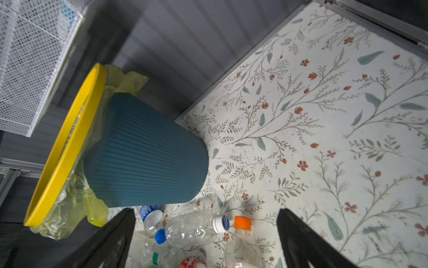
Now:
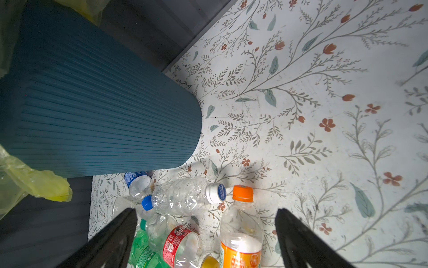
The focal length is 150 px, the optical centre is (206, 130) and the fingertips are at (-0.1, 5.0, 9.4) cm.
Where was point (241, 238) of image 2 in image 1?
[242, 265]
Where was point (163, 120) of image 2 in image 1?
[179, 162]
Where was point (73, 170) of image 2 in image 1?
[114, 201]
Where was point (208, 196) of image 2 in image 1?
[214, 227]
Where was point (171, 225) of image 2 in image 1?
[181, 258]
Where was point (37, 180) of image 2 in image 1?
[95, 206]
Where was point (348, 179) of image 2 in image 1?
[321, 209]
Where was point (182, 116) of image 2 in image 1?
[192, 157]
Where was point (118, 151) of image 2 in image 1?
[147, 186]
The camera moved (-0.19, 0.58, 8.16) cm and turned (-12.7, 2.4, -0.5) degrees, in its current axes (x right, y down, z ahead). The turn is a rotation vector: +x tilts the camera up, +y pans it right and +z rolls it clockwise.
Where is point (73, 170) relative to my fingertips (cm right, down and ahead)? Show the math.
Match in image 1: (114, 201)
Lens distortion: small
With the camera's turn undone = (114, 201) rotated by (12.7, -2.4, 0.5) degrees = (112, 164)
Shift in x = 112 − 73 = 39 px
Pixels from centre = 112 − 206 = -94 px
Depth = (focal length × move right − pixels from centre × move ahead) ÷ shift = (150 × (-0.19) − (-94) × 8.16) ÷ 39 = (-28.5 − (-767.04)) ÷ 39 = 738.54 ÷ 39 = 18.9 cm
Right of the camera ≈ -16.7 cm
Down from the camera ≈ 4.7 cm
From the fingertips = (right, down, depth) − fingertips = (-16.7, 4.7, 18.9) − (-0.1, 5.0, 9.4) = (-16.6, -0.3, 9.5) cm
Is that point where the fingertips would close? no
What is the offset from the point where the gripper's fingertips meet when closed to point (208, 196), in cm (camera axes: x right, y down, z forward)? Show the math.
Match in image 1: (214, 227)
Lens distortion: small, but non-square pixels can throw off triangulation
Depth by eye ≈ 24.8 cm
Right of the camera ≈ 0.3 cm
Down from the camera ≈ 10.2 cm
From the fingertips = (right, down, depth) − fingertips = (0.3, 10.2, 24.8) − (-0.1, 5.0, 9.4) = (0.4, 5.2, 15.4) cm
Is that point where the fingertips would close? no
